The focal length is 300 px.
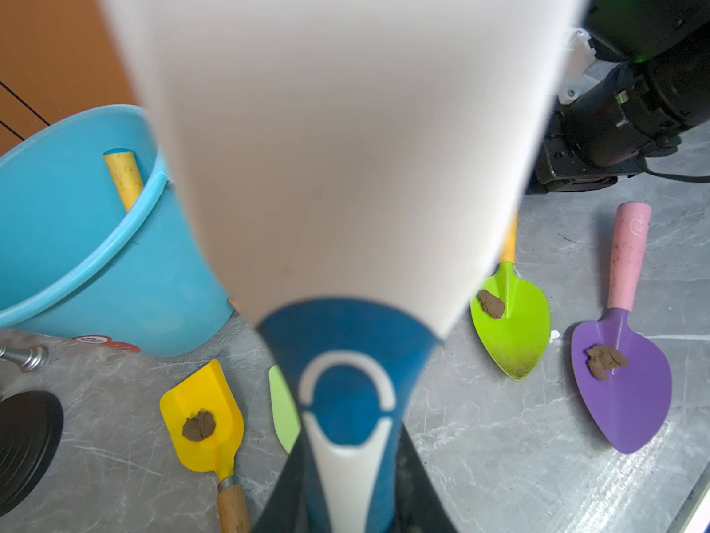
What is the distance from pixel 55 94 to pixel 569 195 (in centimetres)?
66.7

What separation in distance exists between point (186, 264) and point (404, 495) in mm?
263

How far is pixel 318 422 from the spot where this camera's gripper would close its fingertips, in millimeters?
47

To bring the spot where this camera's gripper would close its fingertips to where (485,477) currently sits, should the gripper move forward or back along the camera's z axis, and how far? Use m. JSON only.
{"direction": "forward", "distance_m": 0.150}

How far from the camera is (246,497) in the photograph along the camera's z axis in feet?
0.890

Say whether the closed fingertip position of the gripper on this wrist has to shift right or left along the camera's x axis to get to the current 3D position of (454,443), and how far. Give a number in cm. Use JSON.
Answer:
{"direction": "right", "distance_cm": 8.6}

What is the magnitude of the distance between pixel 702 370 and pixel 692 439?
0.183ft

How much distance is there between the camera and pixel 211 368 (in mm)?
313

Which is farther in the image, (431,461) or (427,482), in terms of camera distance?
(431,461)

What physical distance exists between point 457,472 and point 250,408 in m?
0.202

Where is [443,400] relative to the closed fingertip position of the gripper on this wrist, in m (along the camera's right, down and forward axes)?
(0.082, 0.067, 0.181)

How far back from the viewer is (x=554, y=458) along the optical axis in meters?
0.243

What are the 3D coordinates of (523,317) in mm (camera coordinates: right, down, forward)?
(164, 47, 291)

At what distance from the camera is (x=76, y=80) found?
15.69 inches

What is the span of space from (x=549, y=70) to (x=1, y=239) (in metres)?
0.422

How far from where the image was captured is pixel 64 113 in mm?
409

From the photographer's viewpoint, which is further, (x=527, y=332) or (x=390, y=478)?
(x=527, y=332)

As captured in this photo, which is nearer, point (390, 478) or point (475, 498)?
point (390, 478)

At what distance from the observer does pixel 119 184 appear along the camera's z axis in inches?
11.83

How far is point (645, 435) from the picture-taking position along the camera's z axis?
227mm

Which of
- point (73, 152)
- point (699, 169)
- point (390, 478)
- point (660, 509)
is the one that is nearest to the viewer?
point (390, 478)

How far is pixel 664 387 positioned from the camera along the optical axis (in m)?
0.242

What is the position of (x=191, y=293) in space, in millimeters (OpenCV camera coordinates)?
(-156, 24, 287)

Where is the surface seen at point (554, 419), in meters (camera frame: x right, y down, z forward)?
(0.169, 0.122, 0.255)

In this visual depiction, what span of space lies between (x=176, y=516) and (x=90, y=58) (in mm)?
527

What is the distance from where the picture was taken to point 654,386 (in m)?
0.243

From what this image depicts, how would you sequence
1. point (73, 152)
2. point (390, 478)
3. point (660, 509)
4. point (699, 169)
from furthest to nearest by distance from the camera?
point (699, 169), point (73, 152), point (660, 509), point (390, 478)
